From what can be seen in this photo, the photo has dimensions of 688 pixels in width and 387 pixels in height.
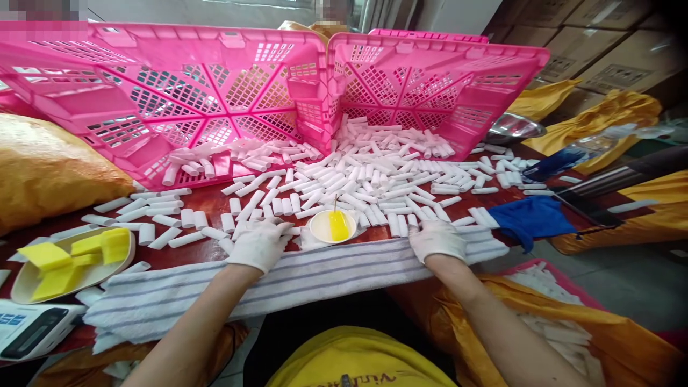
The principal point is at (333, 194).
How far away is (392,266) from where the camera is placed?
0.33m

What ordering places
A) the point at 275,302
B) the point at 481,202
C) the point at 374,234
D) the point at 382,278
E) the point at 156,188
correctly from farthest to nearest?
the point at 481,202 → the point at 156,188 → the point at 374,234 → the point at 382,278 → the point at 275,302

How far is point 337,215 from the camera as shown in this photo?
37.7 centimetres

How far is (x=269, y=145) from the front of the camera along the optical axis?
0.55m

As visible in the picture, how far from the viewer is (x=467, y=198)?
48.5cm

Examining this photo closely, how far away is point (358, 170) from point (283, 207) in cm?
24.7

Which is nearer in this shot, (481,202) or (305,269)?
(305,269)

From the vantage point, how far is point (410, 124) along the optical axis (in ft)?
2.08

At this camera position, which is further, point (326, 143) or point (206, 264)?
point (326, 143)

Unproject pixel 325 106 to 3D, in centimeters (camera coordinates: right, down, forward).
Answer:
(-2.0, -28.7, 41.5)

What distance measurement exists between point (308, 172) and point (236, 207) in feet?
0.71

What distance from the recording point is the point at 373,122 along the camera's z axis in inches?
24.87

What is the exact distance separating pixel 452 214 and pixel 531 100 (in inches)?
53.08

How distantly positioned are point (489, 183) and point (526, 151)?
1.315ft

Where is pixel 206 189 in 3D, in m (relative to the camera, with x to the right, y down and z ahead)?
(-0.338, -0.017, 0.451)

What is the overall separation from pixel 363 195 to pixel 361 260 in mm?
198

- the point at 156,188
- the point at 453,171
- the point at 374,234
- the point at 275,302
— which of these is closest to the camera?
the point at 275,302

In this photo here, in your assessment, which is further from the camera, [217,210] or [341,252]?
[217,210]

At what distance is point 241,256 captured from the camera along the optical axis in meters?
0.27

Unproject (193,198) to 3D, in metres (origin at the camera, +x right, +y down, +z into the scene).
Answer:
(-0.361, 0.015, 0.436)

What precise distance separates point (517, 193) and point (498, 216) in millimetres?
195

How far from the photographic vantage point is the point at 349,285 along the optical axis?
29.4 cm

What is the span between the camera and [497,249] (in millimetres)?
352
